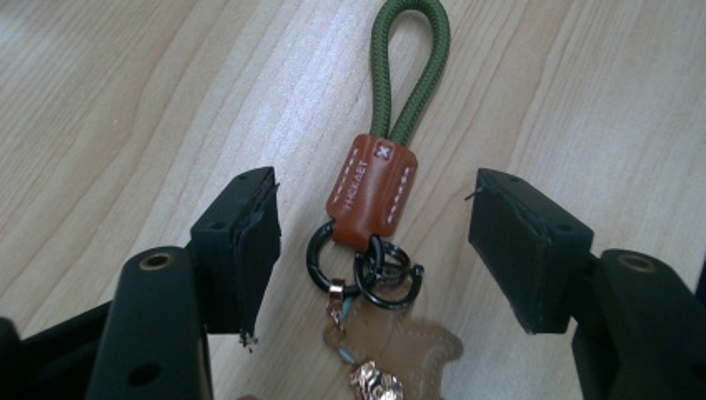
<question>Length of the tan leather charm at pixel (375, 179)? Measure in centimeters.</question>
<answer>It's 4.1 cm long.</answer>
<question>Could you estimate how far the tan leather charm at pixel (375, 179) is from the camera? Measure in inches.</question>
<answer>The depth is 5.1 in.</answer>
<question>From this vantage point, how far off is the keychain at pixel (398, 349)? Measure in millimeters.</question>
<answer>About 129 mm from the camera.</answer>
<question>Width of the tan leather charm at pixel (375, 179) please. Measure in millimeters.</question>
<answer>roughly 26 mm</answer>
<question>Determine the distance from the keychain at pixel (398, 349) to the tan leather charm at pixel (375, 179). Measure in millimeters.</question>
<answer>Somewhere around 61 mm.</answer>
